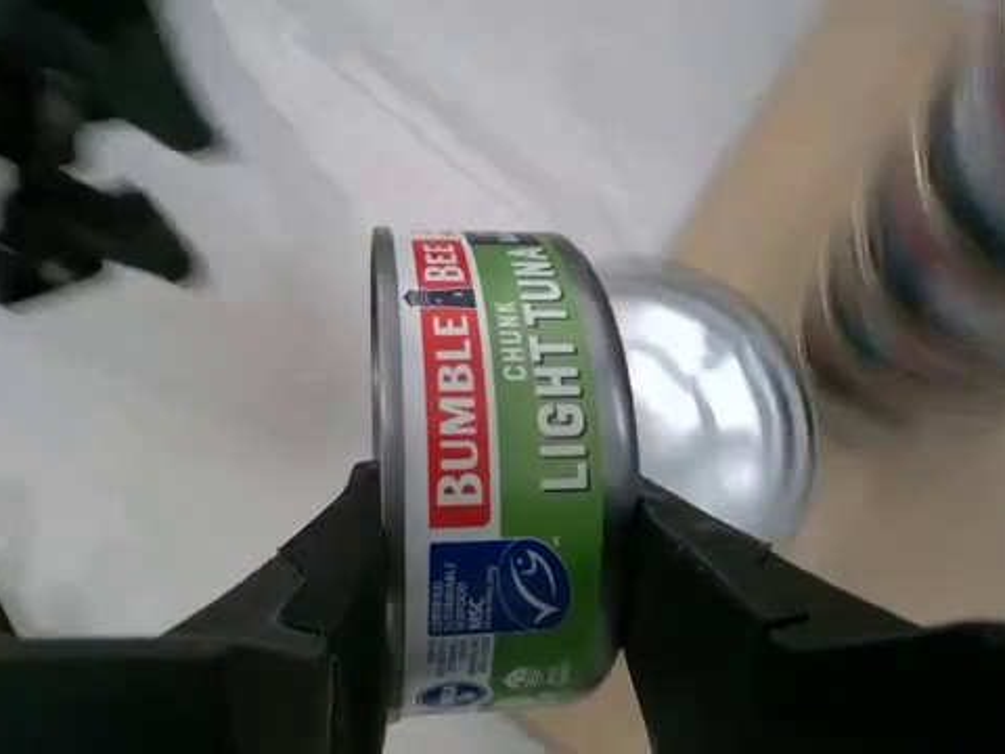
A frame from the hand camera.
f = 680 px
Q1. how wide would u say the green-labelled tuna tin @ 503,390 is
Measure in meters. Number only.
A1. 0.03

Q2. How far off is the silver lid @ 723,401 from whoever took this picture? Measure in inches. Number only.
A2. 6

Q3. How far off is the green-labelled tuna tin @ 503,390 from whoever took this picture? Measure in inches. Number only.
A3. 4

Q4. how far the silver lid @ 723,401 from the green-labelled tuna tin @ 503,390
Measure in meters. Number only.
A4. 0.09

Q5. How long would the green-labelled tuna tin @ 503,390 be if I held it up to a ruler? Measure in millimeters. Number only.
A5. 72

